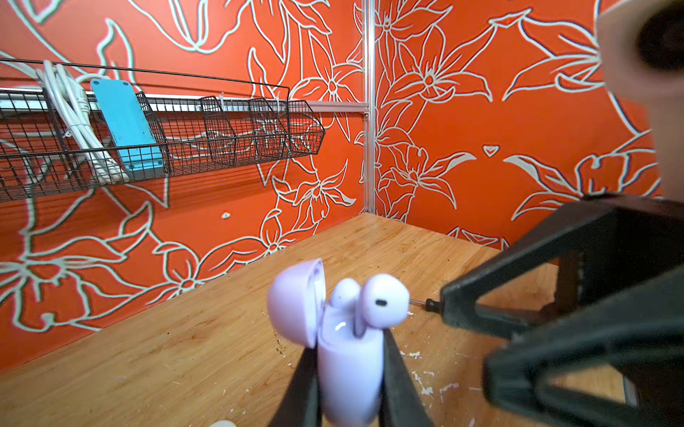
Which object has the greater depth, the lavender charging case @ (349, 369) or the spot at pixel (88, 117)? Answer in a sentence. I'd go with the spot at pixel (88, 117).
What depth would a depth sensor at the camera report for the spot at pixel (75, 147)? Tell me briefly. Somewhere near 39.0 cm.
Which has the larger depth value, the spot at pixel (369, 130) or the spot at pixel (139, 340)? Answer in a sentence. The spot at pixel (369, 130) is further away.
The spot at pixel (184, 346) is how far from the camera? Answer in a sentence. It's roughly 42.0 cm from the lens.
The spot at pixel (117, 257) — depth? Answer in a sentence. The camera is 48.8 cm from the spot at pixel (117, 257).
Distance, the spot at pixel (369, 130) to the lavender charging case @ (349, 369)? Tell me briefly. Around 95.7 cm.
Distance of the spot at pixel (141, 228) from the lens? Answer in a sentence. The camera is 50.9 cm from the spot at pixel (141, 228).
